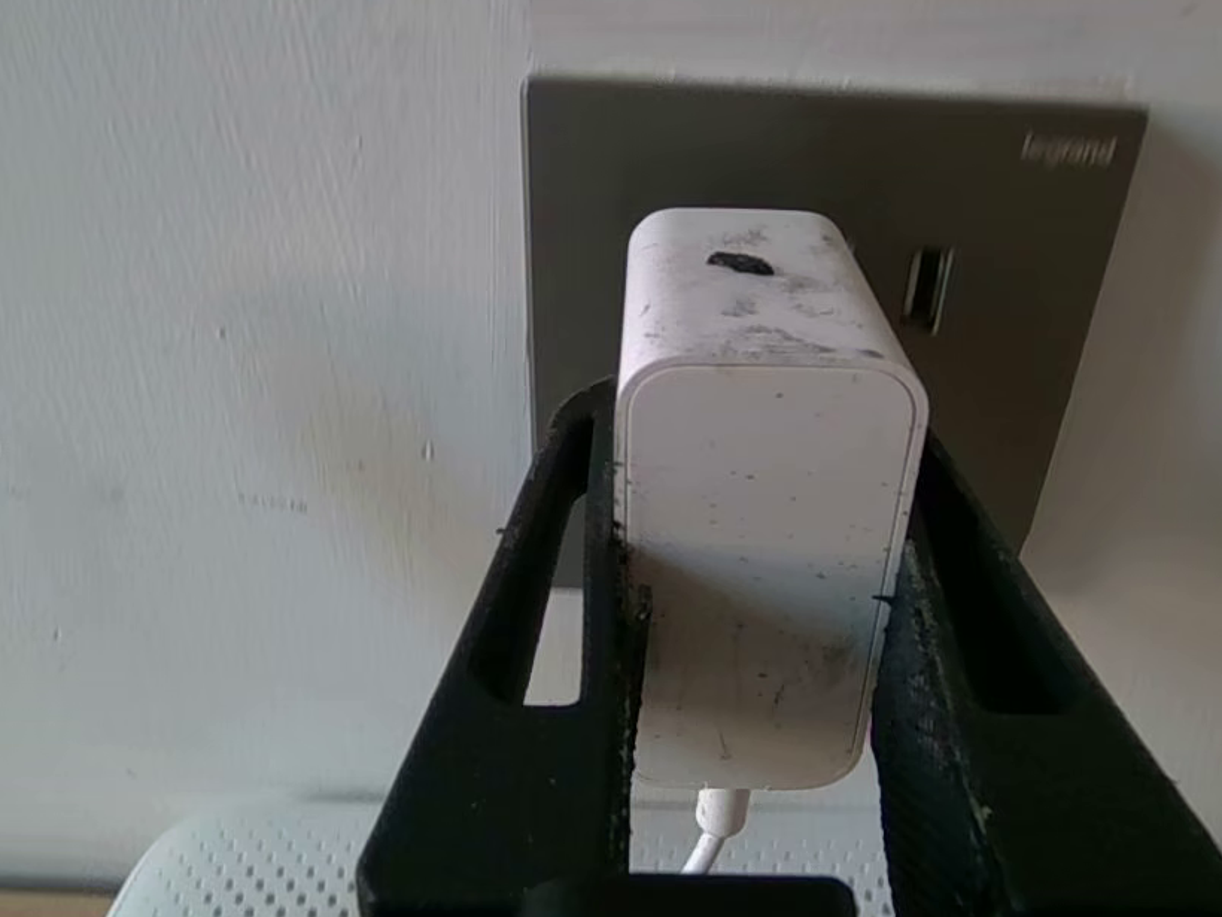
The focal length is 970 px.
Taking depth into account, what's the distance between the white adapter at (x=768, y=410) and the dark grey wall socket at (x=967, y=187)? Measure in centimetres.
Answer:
Somewhere around 8.1 cm.
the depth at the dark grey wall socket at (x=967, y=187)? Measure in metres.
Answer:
It's about 0.154 m away.
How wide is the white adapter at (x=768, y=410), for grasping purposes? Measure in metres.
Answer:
Roughly 0.030 m.
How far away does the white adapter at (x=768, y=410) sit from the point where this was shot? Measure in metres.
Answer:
Maybe 0.094 m.
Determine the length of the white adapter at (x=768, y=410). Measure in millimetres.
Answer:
I make the white adapter at (x=768, y=410) about 74 mm.
